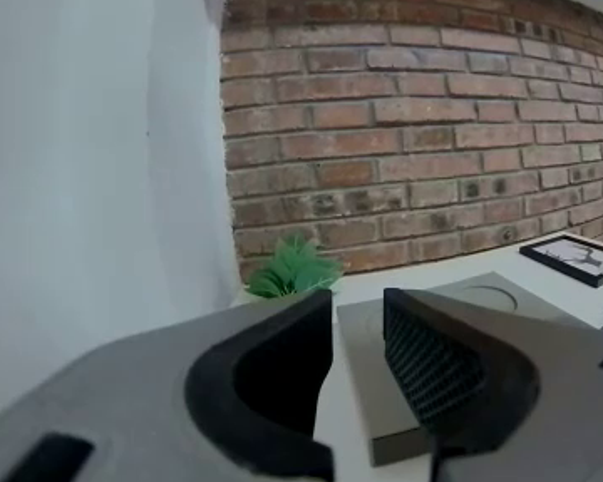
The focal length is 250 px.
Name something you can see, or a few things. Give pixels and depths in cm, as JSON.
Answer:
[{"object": "brick wall", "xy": [458, 126], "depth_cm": 41.9}]

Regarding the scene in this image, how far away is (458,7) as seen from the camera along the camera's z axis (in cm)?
33.2

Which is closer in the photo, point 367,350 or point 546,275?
point 367,350

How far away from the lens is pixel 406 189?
0.466 metres

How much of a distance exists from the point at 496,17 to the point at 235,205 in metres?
0.759

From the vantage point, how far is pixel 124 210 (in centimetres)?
27.0

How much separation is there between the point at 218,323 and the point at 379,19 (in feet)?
1.906

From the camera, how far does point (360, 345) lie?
0.835ft

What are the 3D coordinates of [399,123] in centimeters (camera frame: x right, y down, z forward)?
(19.0, -22.9, 43.0)

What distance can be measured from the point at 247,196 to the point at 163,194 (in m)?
0.187

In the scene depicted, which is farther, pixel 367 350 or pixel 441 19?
pixel 441 19

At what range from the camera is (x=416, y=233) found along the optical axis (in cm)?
48.9

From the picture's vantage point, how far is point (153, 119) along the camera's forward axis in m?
0.289

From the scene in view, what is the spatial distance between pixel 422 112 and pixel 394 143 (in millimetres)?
92

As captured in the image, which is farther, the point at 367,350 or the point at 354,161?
the point at 354,161

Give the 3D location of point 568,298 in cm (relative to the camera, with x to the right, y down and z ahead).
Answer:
(38.7, 12.2, 26.3)

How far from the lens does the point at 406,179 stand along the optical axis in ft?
1.510

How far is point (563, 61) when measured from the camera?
0.325 metres
